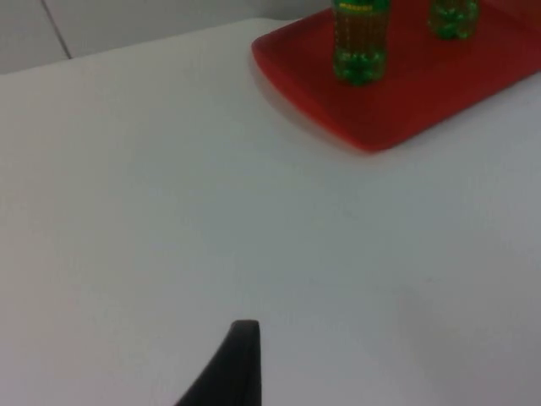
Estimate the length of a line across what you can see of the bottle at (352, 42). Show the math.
Real span ≈ 5.8 cm
Endpoints: (335, 42), (385, 42)
Apparent span = 385 - 335 = 50 px
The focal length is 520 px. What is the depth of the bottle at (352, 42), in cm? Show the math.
Depth = focal length * real span / apparent span = 520 * 5.8 / 50 = 60.3 cm
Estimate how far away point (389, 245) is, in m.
0.478
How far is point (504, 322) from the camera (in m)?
0.421
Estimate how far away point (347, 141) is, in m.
0.555
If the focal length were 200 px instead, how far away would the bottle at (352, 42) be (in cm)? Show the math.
Depth = focal length * real span / apparent span = 200 * 5.8 / 50 = 23.2 cm
